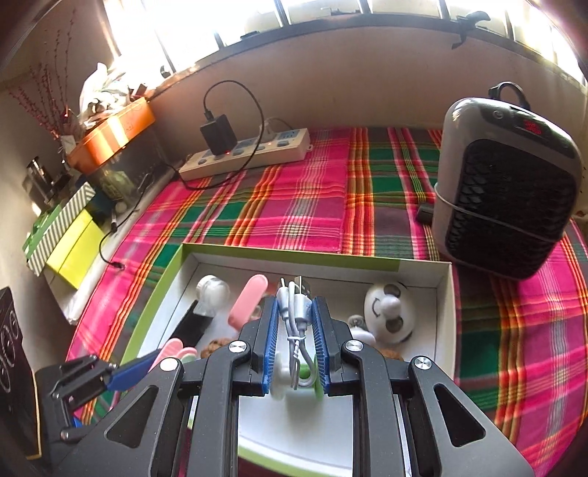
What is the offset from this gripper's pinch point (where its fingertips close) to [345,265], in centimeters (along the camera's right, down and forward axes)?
(3.7, -2.2, 3.0)

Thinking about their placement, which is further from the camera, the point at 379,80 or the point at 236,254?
the point at 379,80

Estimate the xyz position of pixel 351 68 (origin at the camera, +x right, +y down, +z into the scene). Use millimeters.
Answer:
(97, -295, 281)

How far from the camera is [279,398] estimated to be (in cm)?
13.2

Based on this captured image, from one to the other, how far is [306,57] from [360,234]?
0.320 metres

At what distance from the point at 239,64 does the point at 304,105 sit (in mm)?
153

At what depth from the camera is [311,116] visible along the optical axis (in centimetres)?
37.1

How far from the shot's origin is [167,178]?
46.3 cm

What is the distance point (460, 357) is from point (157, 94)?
2.216ft

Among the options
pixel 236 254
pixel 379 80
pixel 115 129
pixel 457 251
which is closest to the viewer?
pixel 457 251

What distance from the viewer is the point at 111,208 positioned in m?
0.452

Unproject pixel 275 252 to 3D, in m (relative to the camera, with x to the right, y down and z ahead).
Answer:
(-0.013, 0.005, 0.174)

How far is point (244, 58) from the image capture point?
30.3 centimetres

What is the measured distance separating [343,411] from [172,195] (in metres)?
0.433

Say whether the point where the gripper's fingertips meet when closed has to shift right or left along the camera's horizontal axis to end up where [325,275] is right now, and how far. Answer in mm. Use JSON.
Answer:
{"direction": "right", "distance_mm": 25}

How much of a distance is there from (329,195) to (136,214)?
16.13 inches

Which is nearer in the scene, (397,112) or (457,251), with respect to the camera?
(457,251)

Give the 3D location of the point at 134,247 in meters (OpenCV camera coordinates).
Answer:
(-0.258, 0.003, 0.306)

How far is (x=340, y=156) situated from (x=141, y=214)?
397mm

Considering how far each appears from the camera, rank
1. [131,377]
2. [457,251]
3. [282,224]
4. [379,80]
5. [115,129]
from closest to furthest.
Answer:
[131,377], [457,251], [282,224], [379,80], [115,129]

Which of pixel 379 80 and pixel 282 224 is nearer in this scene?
pixel 282 224

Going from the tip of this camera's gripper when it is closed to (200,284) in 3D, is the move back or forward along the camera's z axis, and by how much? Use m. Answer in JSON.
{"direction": "forward", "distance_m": 0.052}

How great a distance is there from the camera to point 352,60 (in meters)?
0.268

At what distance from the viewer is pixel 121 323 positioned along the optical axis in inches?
8.48

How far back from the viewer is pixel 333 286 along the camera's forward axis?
17.7 cm

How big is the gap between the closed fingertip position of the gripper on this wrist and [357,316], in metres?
0.048

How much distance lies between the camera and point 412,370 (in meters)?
0.063
